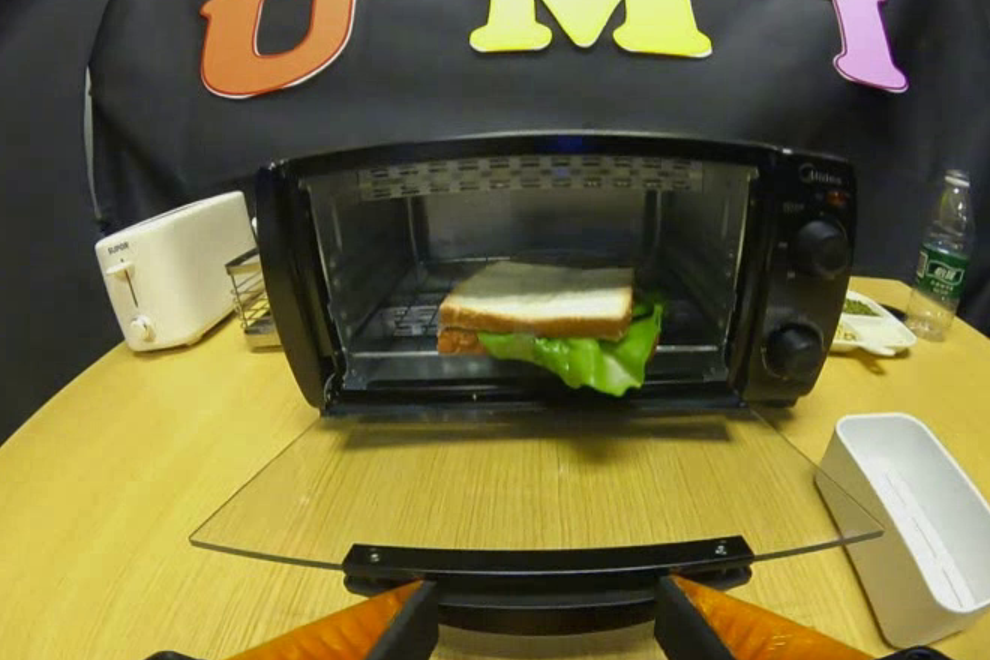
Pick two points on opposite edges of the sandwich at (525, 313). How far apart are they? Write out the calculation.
Real size ~ 12.3 cm
Opposite edges: (446, 298), (655, 338)
Size in the image = sqrt((655 - 446)**2 + (338 - 298)**2) = 213 px
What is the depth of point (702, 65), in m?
0.487
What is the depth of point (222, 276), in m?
0.445
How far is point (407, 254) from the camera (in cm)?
38.9
